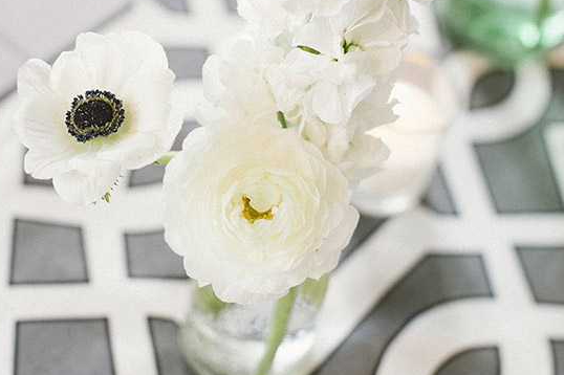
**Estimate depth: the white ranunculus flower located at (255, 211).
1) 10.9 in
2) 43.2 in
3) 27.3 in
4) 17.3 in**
4

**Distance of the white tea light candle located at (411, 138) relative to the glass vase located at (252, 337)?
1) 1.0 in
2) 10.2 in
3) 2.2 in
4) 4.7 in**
4

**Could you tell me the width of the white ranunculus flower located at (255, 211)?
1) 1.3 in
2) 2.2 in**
2

